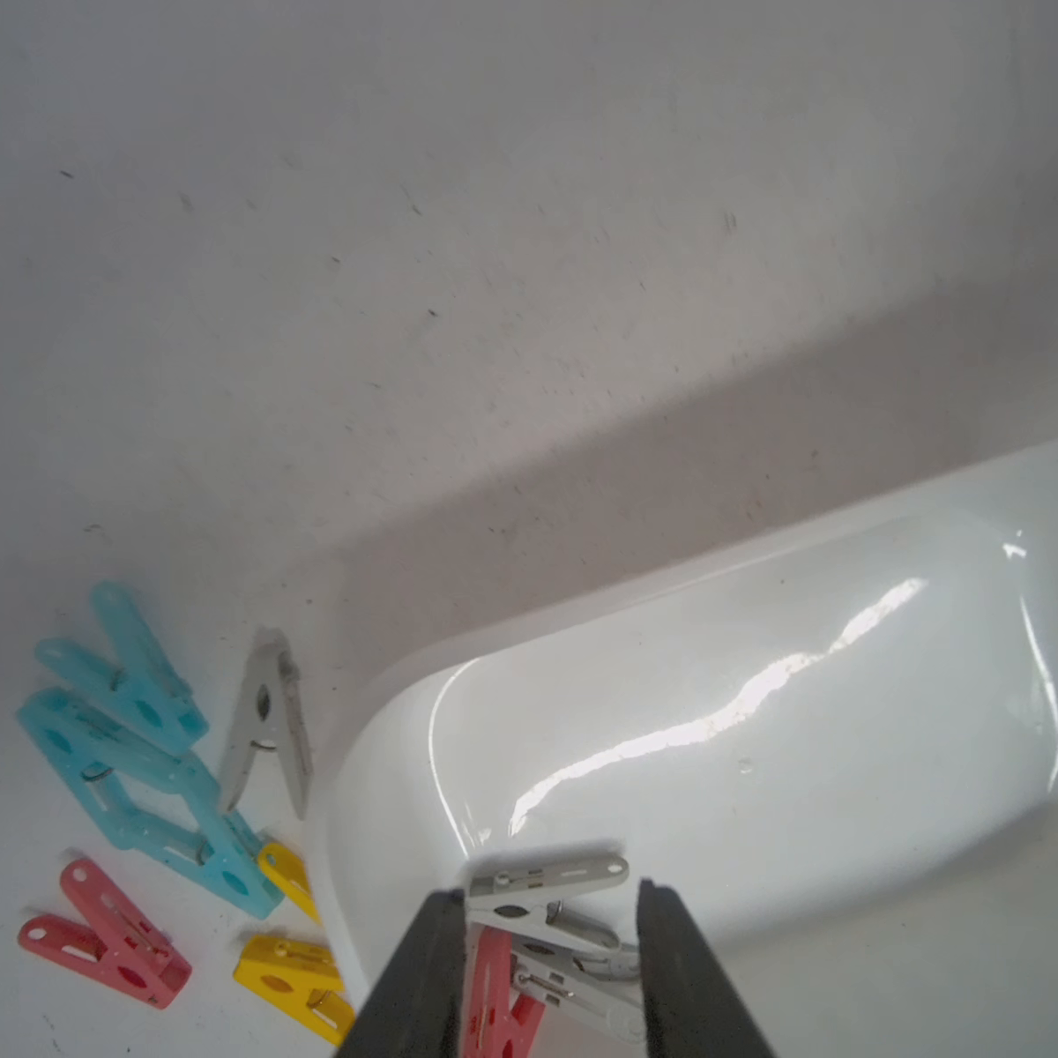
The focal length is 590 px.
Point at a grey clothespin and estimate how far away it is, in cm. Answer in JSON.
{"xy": [267, 725], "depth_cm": 20.5}
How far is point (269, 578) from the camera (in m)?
0.202
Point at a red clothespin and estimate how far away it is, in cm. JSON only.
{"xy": [120, 953], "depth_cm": 21.4}
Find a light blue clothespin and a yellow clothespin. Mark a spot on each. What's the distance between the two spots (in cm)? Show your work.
Light blue clothespin: pixel (91, 751), depth ≈ 20.1 cm
Yellow clothespin: pixel (290, 972), depth ≈ 21.3 cm
Gap in the image plane ≈ 10.0 cm
Depth gap = 21.3 - 20.1 = 1.2 cm
Total distance = sqrt(gap in the image plane^2 + depth gap^2) = sqrt(10.0^2 + 1.2^2) = 10.1 cm
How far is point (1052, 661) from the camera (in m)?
0.205
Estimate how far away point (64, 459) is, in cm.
19.8
